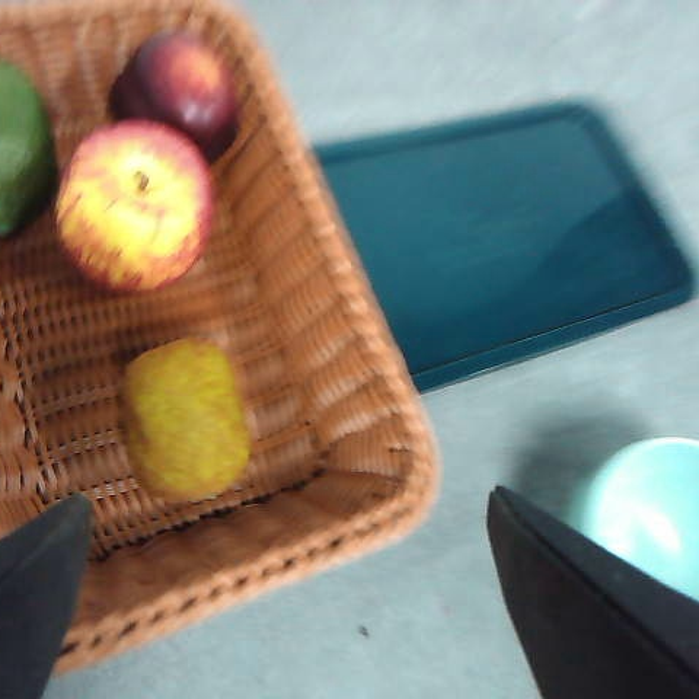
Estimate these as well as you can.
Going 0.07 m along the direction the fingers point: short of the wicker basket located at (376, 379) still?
yes
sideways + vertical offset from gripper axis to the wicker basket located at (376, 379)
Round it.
right 0.04 m, down 0.05 m
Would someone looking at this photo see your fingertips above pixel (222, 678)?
yes
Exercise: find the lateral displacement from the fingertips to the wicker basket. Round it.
right 0.04 m
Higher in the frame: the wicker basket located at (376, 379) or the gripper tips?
the wicker basket located at (376, 379)
